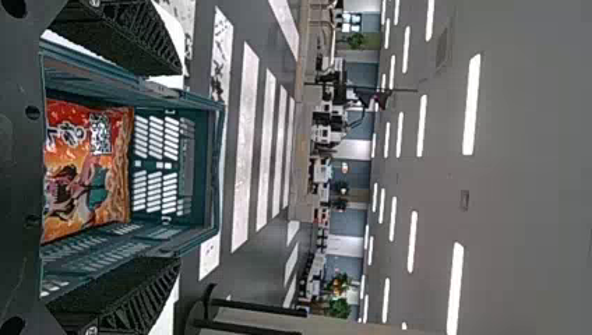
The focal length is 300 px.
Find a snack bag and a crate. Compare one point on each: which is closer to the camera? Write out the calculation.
Snack bag: pixel (90, 134), depth: about 35.8 cm
Crate: pixel (175, 182), depth: about 47.1 cm
Comparison: 35.8 < 47.1
Closer to the camera: snack bag
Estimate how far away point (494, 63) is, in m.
3.37
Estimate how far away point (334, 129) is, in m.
9.99
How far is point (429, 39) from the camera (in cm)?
611.2
